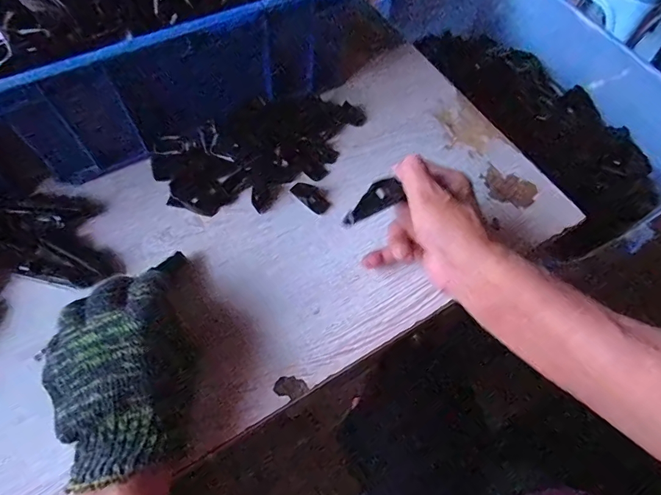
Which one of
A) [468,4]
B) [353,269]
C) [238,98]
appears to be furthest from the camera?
[468,4]

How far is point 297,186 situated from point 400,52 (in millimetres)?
241

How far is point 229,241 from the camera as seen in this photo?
0.404 metres

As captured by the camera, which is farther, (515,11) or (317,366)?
(515,11)

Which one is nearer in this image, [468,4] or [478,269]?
[478,269]

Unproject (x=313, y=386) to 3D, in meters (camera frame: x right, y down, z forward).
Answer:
(-0.014, 0.115, 0.347)

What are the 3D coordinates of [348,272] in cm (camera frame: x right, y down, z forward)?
(1.7, 2.3, 39.5)

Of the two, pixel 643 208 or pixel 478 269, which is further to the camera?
pixel 643 208

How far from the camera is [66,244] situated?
38.3 cm

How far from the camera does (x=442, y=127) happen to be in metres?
0.479

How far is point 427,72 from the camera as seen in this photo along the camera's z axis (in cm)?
51.6

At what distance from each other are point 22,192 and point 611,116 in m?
0.815

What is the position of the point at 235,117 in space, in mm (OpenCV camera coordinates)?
(-100, -137, 439)

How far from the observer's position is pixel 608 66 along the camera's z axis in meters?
0.659

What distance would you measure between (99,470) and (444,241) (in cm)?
28.5

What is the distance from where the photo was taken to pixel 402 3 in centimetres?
73.2

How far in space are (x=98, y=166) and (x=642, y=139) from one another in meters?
0.766

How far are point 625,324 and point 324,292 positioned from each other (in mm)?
230

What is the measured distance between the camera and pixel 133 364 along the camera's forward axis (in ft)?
0.925

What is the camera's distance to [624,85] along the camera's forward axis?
0.647 meters

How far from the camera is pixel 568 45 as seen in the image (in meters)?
0.707

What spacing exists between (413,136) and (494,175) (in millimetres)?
99

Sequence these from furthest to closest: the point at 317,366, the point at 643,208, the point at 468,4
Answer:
the point at 468,4 > the point at 643,208 > the point at 317,366
